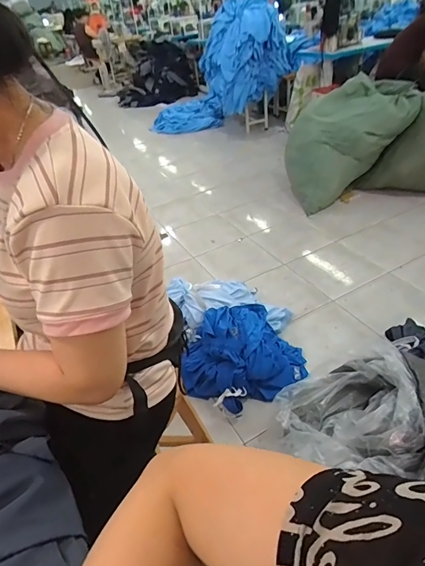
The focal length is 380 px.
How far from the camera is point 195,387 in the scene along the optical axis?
4.994ft

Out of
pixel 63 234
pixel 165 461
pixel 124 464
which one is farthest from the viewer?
pixel 124 464

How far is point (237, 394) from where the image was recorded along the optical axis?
147.1cm

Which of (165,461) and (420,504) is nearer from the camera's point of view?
(420,504)

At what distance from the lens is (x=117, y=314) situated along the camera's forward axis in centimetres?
44.3

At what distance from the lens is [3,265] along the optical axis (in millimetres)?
467

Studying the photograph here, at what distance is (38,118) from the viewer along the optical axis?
1.441 ft

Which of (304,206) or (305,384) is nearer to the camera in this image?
(305,384)

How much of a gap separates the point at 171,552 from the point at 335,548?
11.9cm

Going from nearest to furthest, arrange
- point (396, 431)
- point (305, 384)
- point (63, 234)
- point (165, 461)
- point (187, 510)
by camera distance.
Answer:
point (187, 510) → point (165, 461) → point (63, 234) → point (396, 431) → point (305, 384)

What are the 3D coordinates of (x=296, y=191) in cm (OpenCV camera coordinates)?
(59.6, -64.8, 266.9)

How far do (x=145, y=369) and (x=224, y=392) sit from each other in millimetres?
888

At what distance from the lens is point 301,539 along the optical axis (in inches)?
7.19

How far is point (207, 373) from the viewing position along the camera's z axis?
1.503m

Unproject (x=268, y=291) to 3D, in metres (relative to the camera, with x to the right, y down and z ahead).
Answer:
(0.296, 0.046, 1.976)

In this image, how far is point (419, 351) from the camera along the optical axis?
1.373 meters

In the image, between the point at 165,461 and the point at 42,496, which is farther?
the point at 42,496

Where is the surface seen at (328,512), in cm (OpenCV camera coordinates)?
(5.5, 11.0, 18.0)

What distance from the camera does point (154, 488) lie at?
0.261m

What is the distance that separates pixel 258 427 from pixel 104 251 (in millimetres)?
1161

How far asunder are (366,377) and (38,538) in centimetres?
119.6

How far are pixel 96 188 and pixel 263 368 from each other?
3.928 ft

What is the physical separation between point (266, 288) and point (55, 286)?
164.1 centimetres
